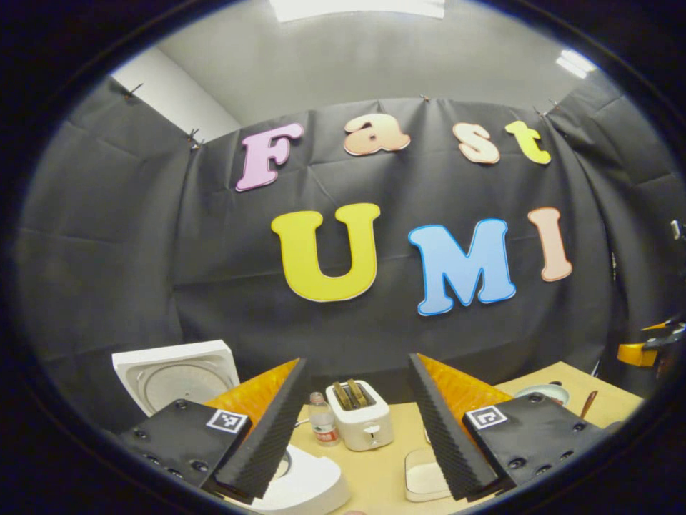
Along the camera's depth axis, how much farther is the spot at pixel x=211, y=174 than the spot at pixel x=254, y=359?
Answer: Roughly 12.5 centimeters farther from the camera.
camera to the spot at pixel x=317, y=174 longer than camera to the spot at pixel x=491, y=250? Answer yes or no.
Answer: yes
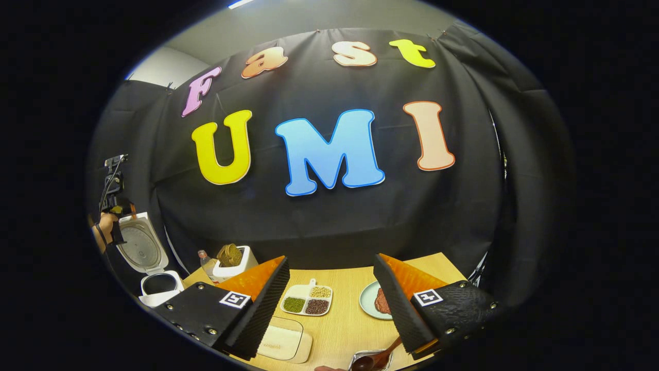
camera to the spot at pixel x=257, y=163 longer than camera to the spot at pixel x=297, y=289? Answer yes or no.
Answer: yes
